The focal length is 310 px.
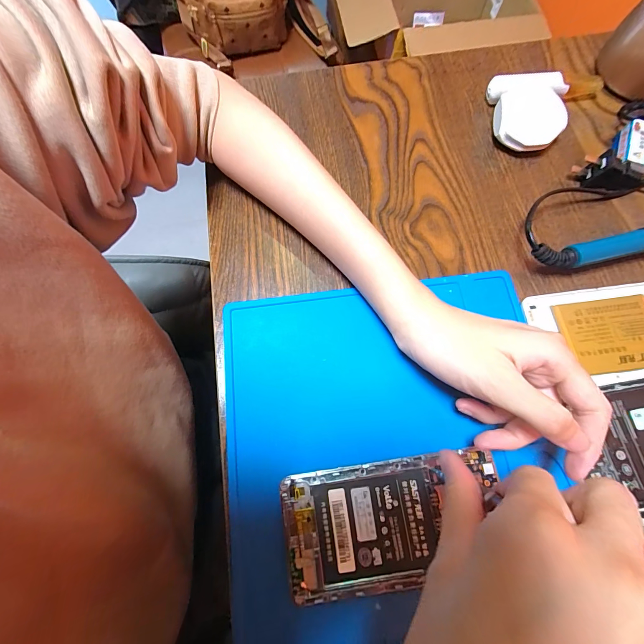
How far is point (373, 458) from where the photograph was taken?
211 mm

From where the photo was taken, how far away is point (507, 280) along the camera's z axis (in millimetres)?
249

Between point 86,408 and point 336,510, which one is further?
point 86,408

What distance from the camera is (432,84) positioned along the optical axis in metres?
0.316

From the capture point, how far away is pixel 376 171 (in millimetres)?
287

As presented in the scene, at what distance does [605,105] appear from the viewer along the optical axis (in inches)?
11.91

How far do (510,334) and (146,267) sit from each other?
459 millimetres

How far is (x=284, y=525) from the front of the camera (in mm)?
199

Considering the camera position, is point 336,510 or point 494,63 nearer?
point 336,510

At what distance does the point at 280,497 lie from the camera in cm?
20.5

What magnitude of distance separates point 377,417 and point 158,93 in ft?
0.844

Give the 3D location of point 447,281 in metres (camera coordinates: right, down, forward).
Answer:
(0.100, -0.033, 0.249)

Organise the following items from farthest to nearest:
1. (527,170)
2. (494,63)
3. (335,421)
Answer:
(494,63) > (527,170) > (335,421)

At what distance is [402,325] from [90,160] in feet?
0.686

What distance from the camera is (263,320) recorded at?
245 mm

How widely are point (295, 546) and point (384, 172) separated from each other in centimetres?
30.2

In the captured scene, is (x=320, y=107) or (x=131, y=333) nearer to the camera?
(x=131, y=333)

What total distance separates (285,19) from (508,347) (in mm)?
981

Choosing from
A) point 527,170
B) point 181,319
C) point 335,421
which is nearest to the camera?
point 335,421

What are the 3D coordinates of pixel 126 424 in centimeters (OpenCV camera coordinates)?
(-17.2, 9.0, 27.4)

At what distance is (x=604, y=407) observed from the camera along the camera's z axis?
163 mm

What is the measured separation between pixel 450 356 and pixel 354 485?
0.105 metres

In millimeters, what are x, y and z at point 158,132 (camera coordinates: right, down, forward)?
(-107, -124, 204)
